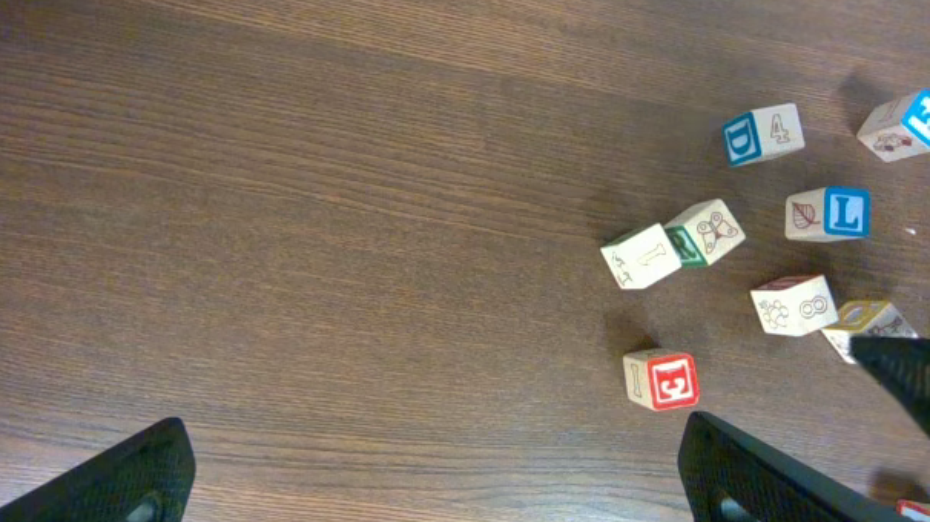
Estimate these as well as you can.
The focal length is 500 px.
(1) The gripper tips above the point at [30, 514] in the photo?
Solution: yes
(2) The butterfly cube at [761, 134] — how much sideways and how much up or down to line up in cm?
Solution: 20.1 cm right and 1.1 cm up
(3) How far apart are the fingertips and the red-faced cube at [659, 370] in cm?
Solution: 24.0 cm
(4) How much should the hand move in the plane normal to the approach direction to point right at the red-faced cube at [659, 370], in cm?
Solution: 13.0 cm right and 11.3 cm down
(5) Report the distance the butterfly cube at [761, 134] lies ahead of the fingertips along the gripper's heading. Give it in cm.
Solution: 24.4 cm
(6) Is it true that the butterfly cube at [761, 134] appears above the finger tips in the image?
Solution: yes
